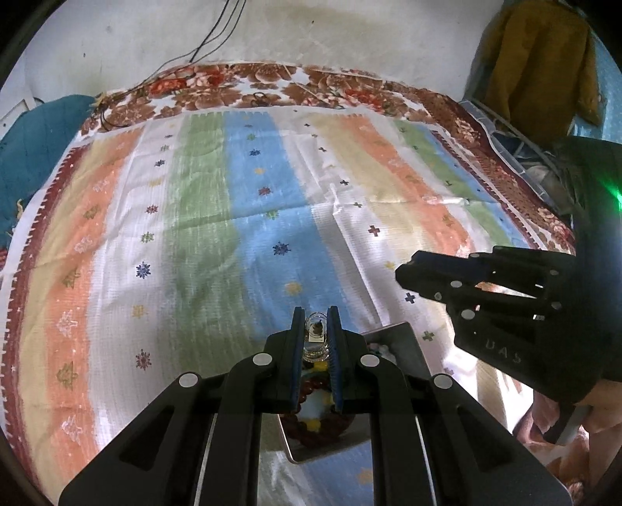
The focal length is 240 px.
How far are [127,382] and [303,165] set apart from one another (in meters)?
0.434

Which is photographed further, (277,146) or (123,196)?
(277,146)

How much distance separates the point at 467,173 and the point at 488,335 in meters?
0.750

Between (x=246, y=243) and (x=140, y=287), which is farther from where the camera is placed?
(x=246, y=243)

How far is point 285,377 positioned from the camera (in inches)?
2.80

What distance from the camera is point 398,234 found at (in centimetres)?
36.3

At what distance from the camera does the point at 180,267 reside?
26.4cm

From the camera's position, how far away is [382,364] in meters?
0.074

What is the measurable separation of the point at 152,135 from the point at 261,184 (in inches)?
13.21

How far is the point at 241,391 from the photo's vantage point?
6.0 cm

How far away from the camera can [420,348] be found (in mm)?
198

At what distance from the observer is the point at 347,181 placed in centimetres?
41.5

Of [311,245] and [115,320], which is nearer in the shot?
[115,320]

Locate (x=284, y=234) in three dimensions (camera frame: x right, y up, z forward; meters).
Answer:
(-0.042, 0.031, 0.326)

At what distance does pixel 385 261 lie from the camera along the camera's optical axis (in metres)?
0.328

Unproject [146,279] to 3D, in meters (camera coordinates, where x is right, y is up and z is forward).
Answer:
(-0.210, -0.028, 0.243)

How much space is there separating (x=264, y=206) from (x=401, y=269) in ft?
0.825

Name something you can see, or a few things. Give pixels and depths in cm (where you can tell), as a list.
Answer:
- brown floral blanket (252, 85): 61.3 cm
- metal tray (392, 330): 21.6 cm
- mustard garment (540, 66)
- striped cloth (233, 217): 32.7 cm
- dark red bead bracelet (311, 389)
